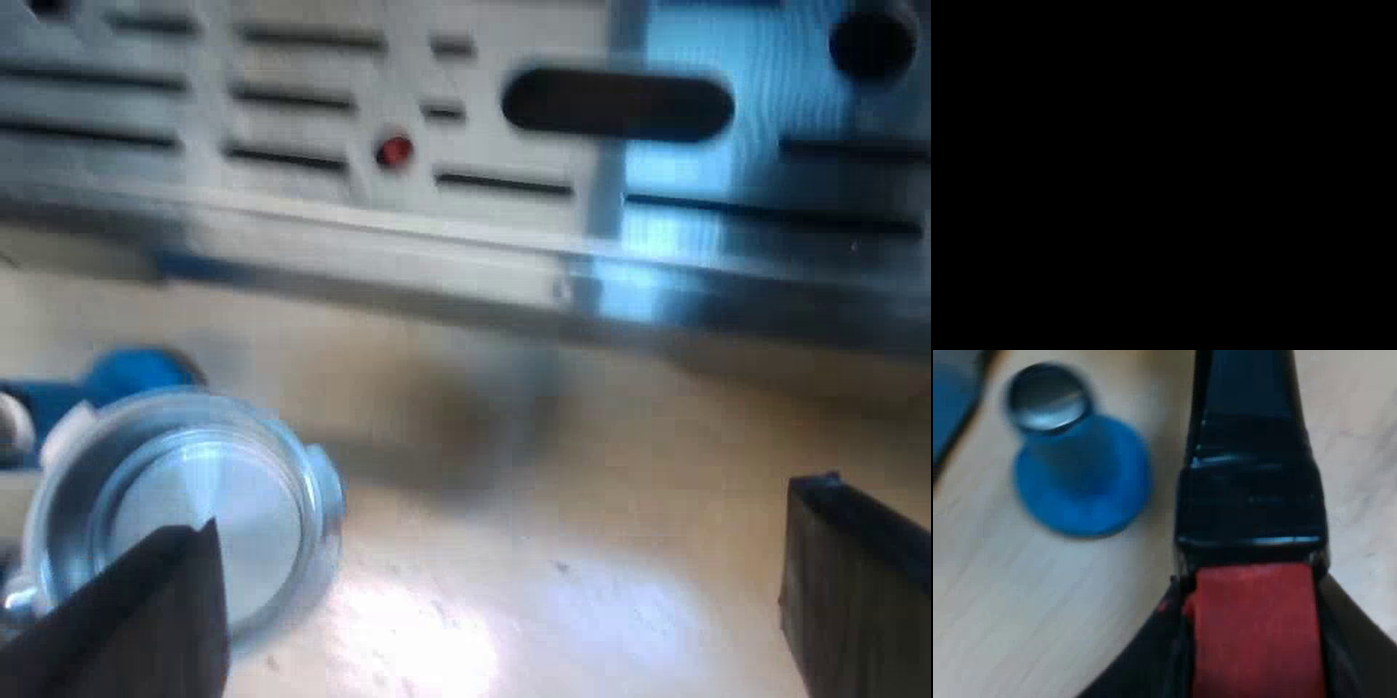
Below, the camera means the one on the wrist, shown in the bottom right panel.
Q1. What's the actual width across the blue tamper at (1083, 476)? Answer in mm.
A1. 48

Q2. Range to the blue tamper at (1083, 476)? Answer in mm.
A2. 182

